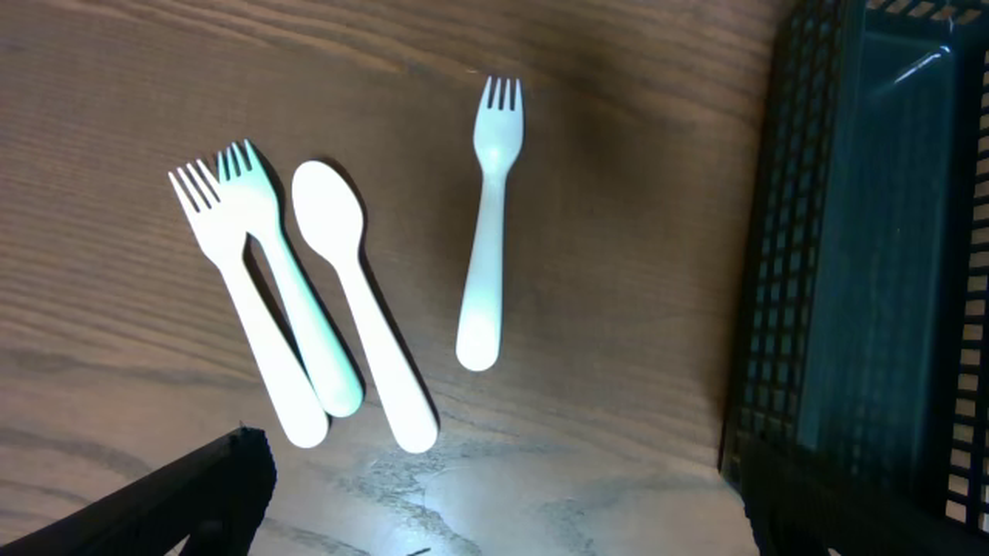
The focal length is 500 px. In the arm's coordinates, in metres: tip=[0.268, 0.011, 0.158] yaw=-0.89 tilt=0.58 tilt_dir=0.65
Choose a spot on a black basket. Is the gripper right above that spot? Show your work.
Black basket: at (859, 376)
Going straight down, the gripper lands at: (488, 383)
Gap right in the image ≈ 0.196 m
Gap up in the image ≈ 0.006 m
Image right, in the arm's axes = (cos(yaw), sin(yaw)) = (cos(-0.89), sin(-0.89)) = (0.629, -0.777)
Image up, in the arm's axes = (-sin(yaw), cos(yaw)) = (0.777, 0.629)
Move = gap right × image right + gap up × image up = 0.196 × (0.629, -0.777) + 0.006 × (0.777, 0.629) = (0.128, -0.149) m
Target = tip + move = (0.268, 0.011) + (0.128, -0.149) = (0.396, -0.138) m
Distance to move = √(0.128² + (-0.149)²) = 0.196 m
Lined up (within 0.02 m)? 0.196 ≥ 0.02, so no
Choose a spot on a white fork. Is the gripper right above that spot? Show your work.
White fork: at (499, 124)
Going straight down, the gripper lands at: (488, 383)
Gap right in the image ≈ 0.004 m
Gap up in the image ≈ 0.137 m
Image right, in the arm's axes = (cos(yaw), sin(yaw)) = (cos(-0.89), sin(-0.89)) = (0.629, -0.777)
Image up, in the arm's axes = (-sin(yaw), cos(yaw)) = (0.777, 0.629)
Move = gap right × image right + gap up × image up = 0.004 × (0.629, -0.777) + 0.137 × (0.777, 0.629) = (0.109, 0.083) m
Target = tip + move = (0.268, 0.011) + (0.109, 0.083) = (0.377, 0.094) m
Distance to move = √(0.109² + 0.083²) = 0.137 m
Lined up (within 0.02 m)? 0.137 ≥ 0.02, so no
